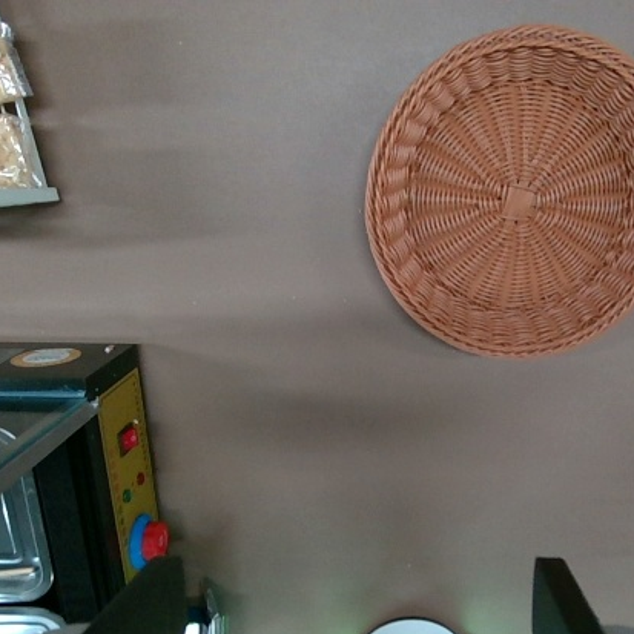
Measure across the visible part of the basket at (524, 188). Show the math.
Real size ≈ 29.2 cm
Edges: (439, 337), (612, 47)
Size in the image = √((612 − 439)² + (337 − 47)²) = 338 px
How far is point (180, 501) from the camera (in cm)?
69.9
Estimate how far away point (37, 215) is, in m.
0.590
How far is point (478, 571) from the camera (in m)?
0.741
